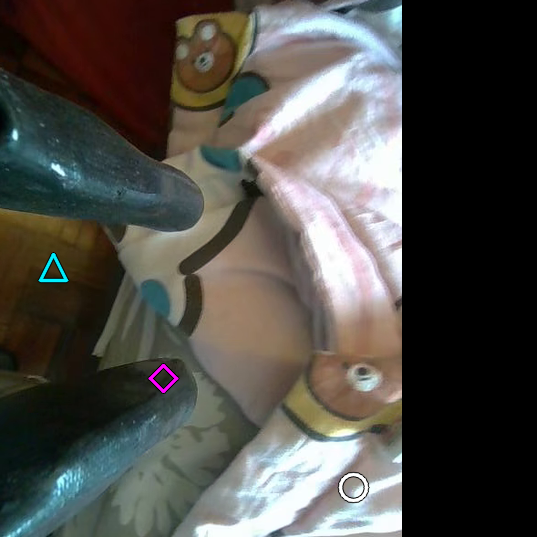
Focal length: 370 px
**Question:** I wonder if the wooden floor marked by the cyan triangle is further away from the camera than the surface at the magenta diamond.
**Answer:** yep

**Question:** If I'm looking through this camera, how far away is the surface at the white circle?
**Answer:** Approximately 170 millimeters.

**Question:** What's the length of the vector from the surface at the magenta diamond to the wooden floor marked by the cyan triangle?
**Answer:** About 679 millimeters, straight-line.

